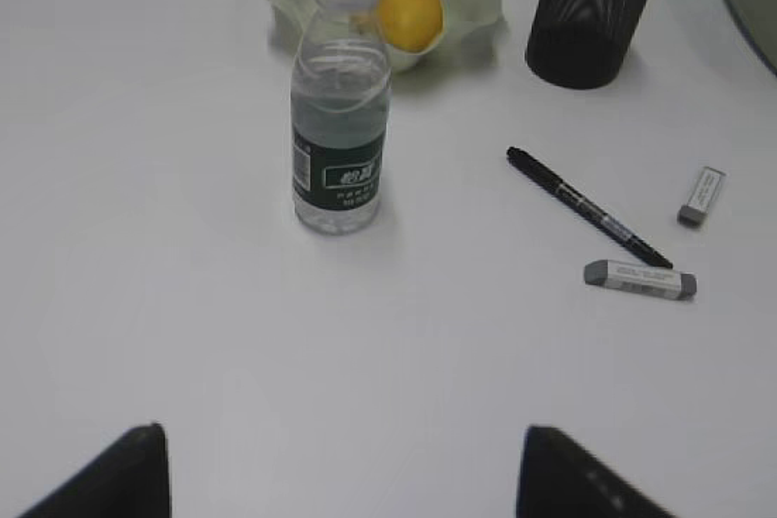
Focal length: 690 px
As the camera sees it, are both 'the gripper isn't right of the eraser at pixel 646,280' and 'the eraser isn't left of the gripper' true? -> yes
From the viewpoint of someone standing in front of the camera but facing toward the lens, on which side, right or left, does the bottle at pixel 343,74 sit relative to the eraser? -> right
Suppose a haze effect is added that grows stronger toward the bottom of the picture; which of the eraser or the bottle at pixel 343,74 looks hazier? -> the eraser
